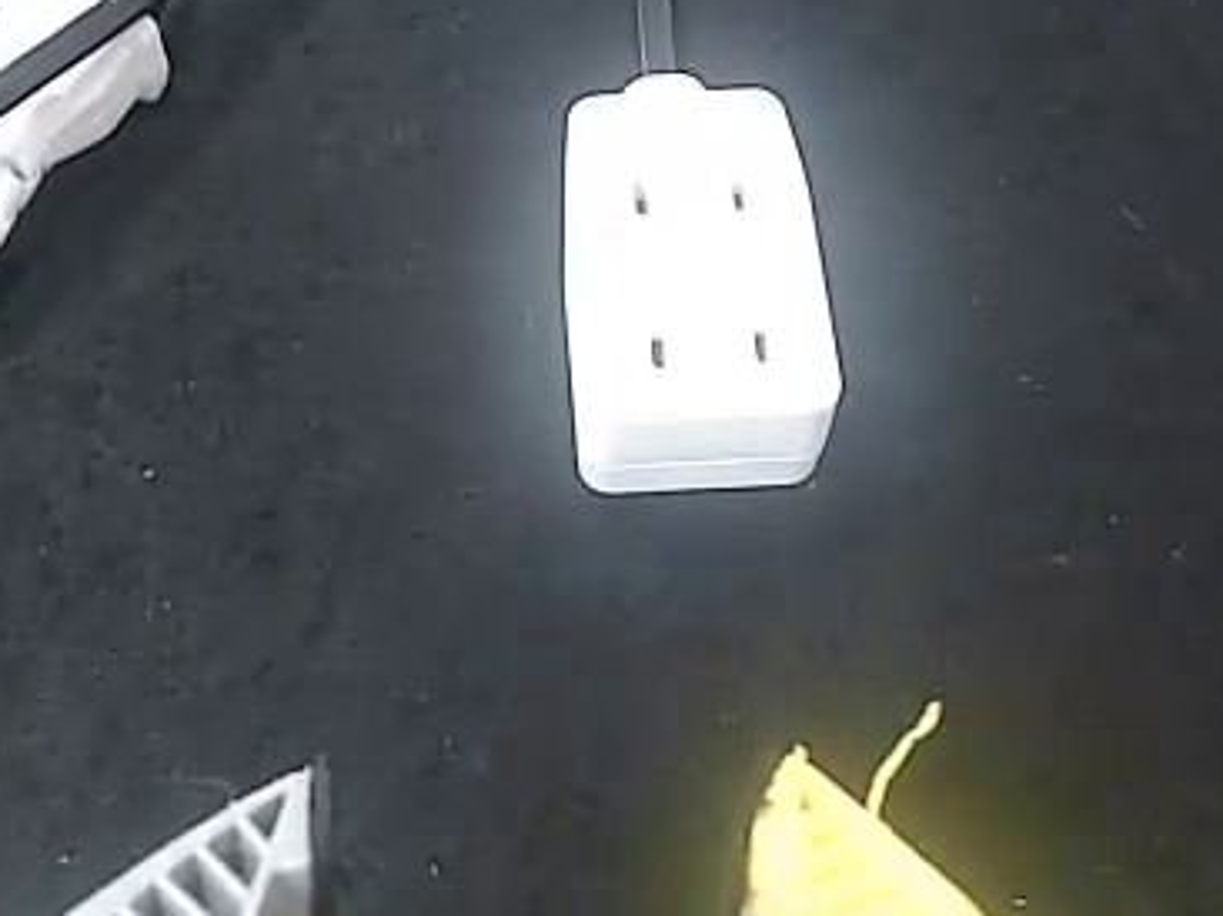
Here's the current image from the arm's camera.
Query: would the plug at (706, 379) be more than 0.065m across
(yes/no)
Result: No.
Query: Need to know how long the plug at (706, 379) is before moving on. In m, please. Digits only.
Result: 0.054
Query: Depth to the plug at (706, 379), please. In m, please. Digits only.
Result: 0.171
